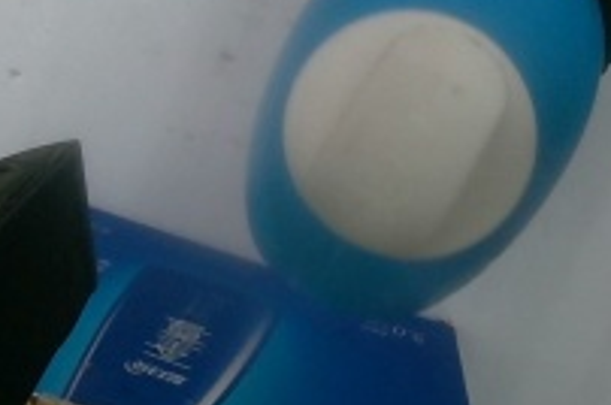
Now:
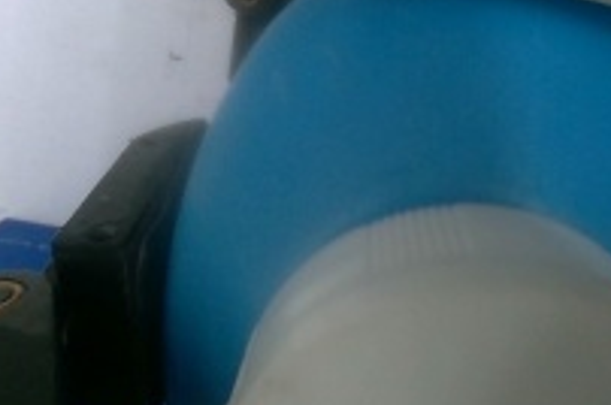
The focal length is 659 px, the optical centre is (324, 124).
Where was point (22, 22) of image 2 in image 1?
[88, 2]
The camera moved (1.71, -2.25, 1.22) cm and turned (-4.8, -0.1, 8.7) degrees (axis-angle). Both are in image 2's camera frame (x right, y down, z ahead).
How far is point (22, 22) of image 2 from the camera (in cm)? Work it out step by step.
Match in image 1: (88, 2)
Lens distortion: small
Corrected for the turn = (88, 2) rotated by (4.8, 0.1, -8.7) degrees = (65, -18)
Parallax in x = 65 − 22 = 43 px
Pixels from centre = 65 − 324 = -259 px
Depth = (focal length × move right − pixels from centre × move ahead) / parallax = (659 × 1.71 − (-259) × 1.22) / 43 = (1126.89 − (-315.98)) / 43 = 1442.87 / 43 = 33.6 cm
